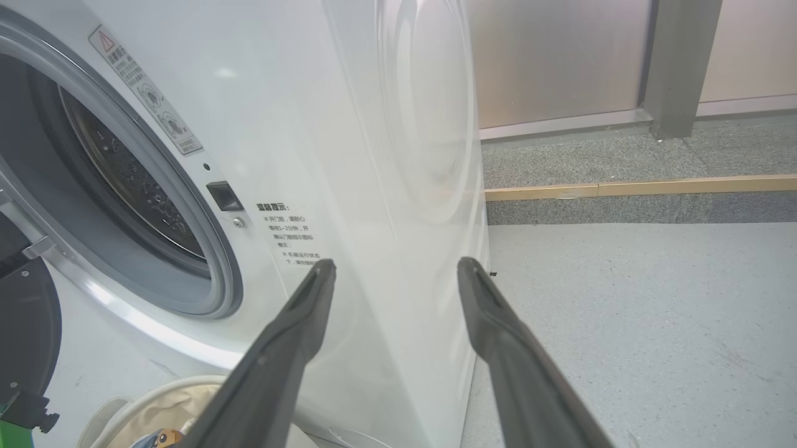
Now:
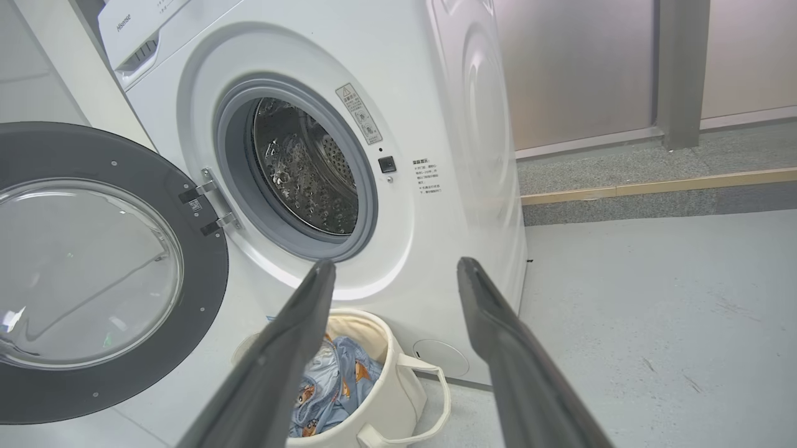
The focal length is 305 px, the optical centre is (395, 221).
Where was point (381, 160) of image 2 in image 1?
[212, 188]
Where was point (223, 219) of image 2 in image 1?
[35, 246]
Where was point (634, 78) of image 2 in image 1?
[627, 48]
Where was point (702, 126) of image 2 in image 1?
[698, 113]
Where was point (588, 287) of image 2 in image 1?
[561, 317]
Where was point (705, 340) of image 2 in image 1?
[704, 407]
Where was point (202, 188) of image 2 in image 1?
out of view
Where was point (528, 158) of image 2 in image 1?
[496, 139]
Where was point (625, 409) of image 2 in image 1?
out of view
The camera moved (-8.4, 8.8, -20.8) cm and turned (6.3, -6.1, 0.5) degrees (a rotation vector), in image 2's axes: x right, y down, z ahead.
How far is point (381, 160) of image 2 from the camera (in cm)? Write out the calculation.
In image 1: (212, 188)
Lens distortion: small
With the camera's turn undone = (212, 188) rotated by (-6.3, 6.1, -0.5) degrees = (254, 224)
Shift in x = 254 - 381 = -127 px
Pixels from centre = 254 - 395 = -141 px
Depth = (focal length * move right - pixels from centre * move ahead) / shift = (305 * (-8.4) - (-141) * (-20.8)) / (-127) = (-2562 - 2932.8) / (-127) = -5494.8 / (-127) = 43.3 cm
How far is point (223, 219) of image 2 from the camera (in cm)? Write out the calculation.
In image 1: (35, 246)
Lens distortion: too large to triangulate
Depth: about 63.4 cm
